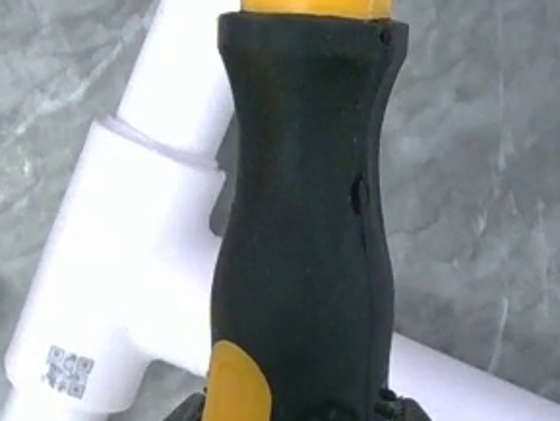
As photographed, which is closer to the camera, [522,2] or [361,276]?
[361,276]

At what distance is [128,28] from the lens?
221 mm

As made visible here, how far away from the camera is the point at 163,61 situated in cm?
19.8

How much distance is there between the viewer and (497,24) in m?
0.22

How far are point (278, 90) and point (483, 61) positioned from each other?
13.7cm

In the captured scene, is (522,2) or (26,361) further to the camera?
(522,2)

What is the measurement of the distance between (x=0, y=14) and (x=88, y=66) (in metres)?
0.02

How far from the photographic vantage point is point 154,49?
20.0 cm

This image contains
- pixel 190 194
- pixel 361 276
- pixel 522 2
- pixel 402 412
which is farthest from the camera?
pixel 522 2

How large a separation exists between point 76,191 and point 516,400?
123 mm

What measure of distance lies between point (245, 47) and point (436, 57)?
0.13 meters

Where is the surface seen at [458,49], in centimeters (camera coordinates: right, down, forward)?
(4.7, -4.1, 22.3)

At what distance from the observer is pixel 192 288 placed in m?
0.20

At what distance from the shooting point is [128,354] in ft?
0.66

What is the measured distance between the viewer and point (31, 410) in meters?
0.20

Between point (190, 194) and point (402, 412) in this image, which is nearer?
point (402, 412)

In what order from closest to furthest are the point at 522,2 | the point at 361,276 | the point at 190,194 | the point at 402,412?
the point at 361,276, the point at 402,412, the point at 190,194, the point at 522,2

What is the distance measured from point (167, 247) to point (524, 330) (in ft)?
0.34

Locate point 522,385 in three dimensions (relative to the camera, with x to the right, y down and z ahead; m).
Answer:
(0.070, 0.050, 0.234)

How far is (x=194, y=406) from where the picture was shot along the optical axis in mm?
133

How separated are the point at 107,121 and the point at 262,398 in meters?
0.12

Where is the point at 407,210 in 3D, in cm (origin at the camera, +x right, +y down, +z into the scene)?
(3.5, 0.0, 22.8)

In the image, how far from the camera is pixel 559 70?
22.4 cm
